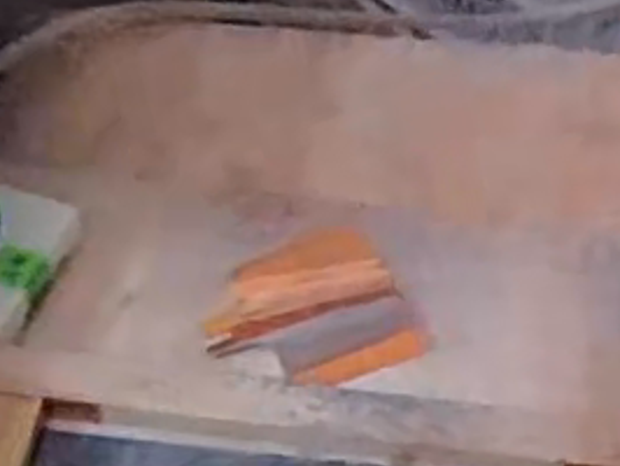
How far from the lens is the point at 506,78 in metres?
0.72

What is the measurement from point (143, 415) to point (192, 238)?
10.0 centimetres

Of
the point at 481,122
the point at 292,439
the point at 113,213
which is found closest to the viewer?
the point at 292,439

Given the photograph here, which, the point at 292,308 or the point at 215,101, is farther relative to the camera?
the point at 215,101

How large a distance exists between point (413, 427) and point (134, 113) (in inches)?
9.55

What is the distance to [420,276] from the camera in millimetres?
613

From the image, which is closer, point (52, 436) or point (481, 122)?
point (52, 436)

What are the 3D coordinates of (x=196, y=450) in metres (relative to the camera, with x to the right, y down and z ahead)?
(-0.045, 0.088, 0.552)

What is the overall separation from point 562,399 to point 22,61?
1.072 ft

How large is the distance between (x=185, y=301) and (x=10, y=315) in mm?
74

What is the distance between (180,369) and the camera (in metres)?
0.57

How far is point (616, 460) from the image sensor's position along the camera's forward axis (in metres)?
0.54

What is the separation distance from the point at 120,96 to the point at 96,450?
21.9cm

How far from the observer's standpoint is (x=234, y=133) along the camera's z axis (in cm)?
69.9

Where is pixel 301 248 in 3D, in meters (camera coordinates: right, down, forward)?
(-0.004, 0.007, 0.625)

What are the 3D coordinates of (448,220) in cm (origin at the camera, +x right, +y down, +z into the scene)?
(6.6, -0.6, 64.9)

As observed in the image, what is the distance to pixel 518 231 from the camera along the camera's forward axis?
0.64 meters

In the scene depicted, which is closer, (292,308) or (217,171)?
(292,308)

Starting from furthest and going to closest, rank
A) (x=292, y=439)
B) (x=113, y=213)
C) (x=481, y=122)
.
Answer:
(x=481, y=122) > (x=113, y=213) > (x=292, y=439)

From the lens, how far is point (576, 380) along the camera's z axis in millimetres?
579

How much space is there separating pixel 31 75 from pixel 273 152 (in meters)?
0.13

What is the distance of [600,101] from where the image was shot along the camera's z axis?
0.72m

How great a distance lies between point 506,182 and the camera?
2.223ft
